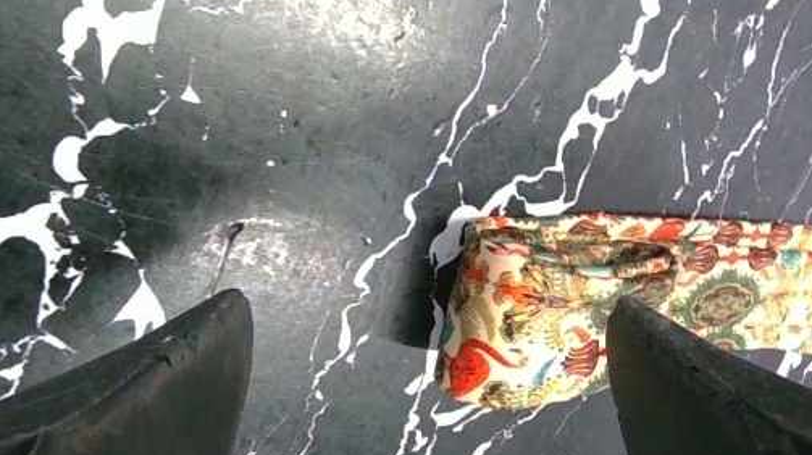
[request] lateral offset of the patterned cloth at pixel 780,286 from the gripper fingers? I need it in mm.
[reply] Right: 129 millimetres
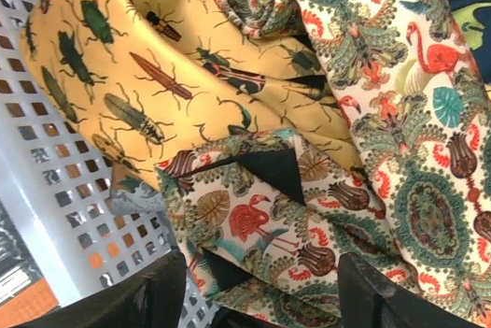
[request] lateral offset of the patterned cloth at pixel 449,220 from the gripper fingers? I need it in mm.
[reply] Right: 73 millimetres
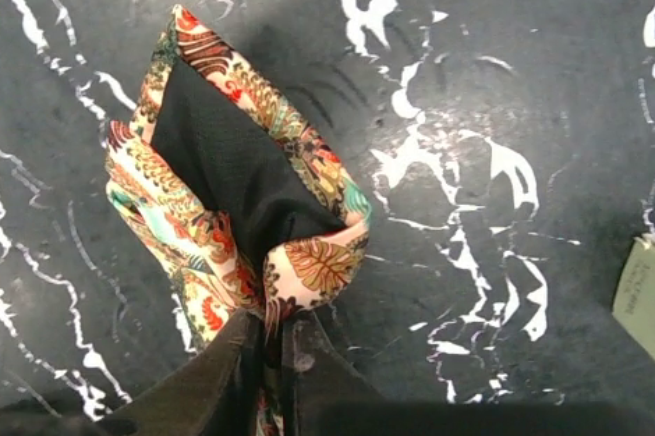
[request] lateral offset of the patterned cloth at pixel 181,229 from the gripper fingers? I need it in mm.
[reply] Left: 19 millimetres
